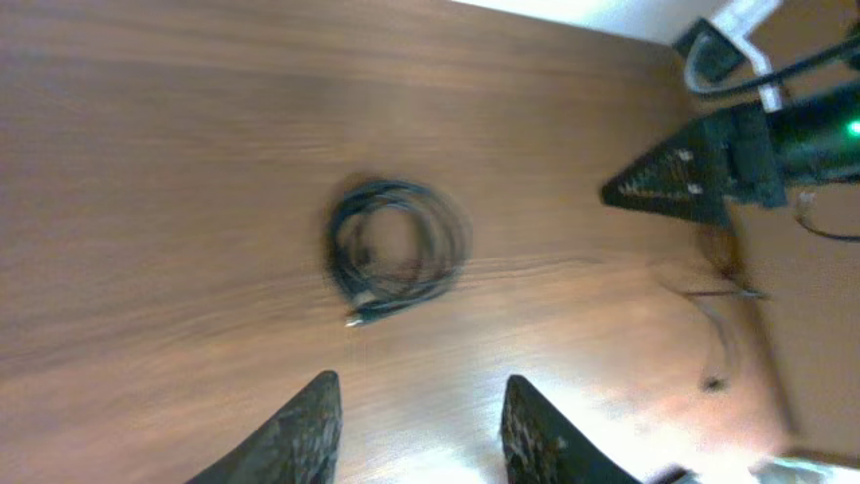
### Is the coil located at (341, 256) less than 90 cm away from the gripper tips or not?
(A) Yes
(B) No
A

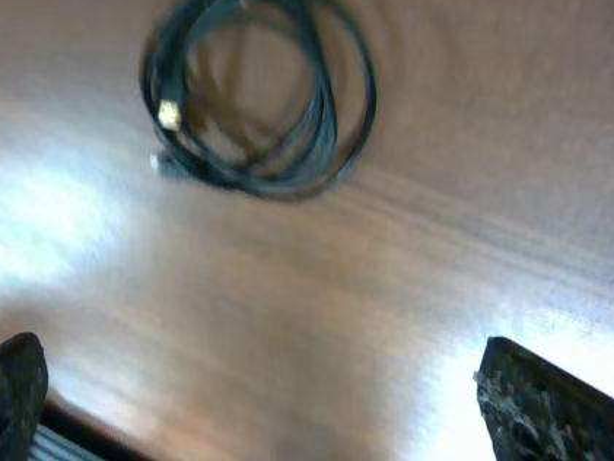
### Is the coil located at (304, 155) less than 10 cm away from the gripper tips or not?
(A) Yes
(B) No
B

